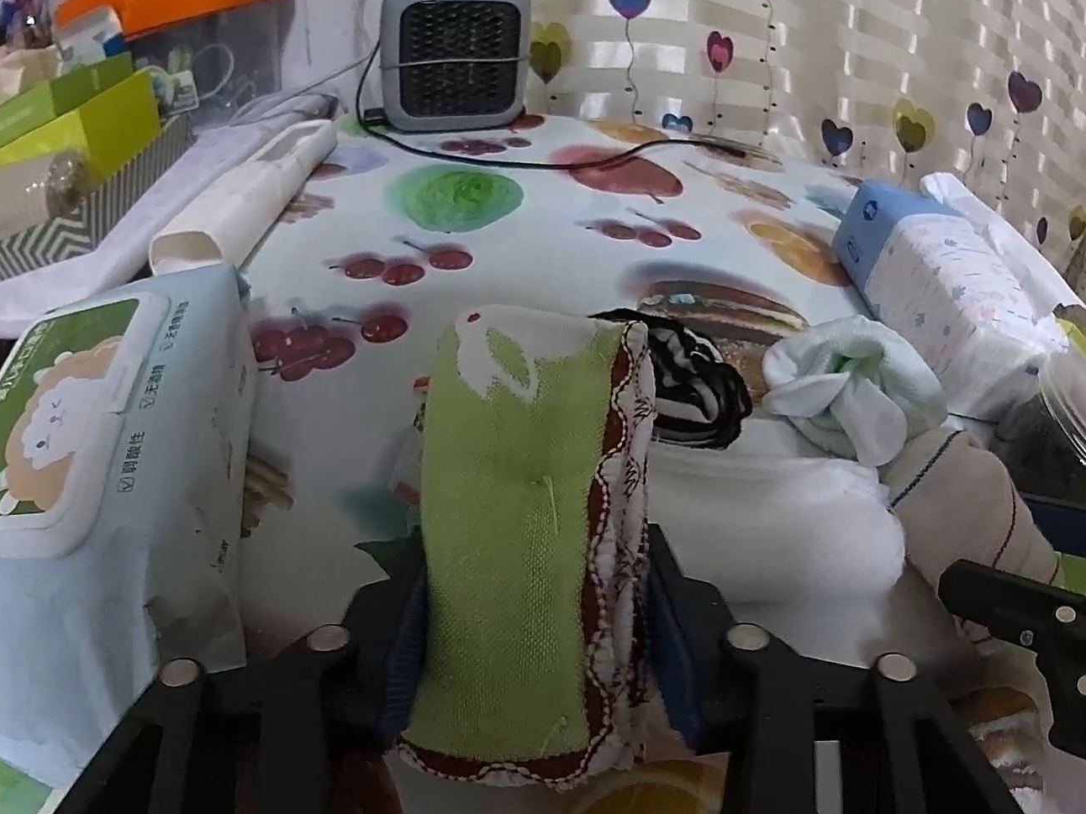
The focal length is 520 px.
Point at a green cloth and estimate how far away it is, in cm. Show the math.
Location: (519, 523)
Endpoints: (422, 540), (645, 555)
Size in the image = √((645 − 422)² + (555 − 540)²) = 224 px
True size ≈ 4.4 cm
Distance = focal length × true size / size in the image = 520 × 4.4 / 224 = 10.2 cm
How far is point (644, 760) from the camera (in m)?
0.107
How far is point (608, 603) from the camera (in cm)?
9.0
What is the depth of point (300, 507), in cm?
15.0
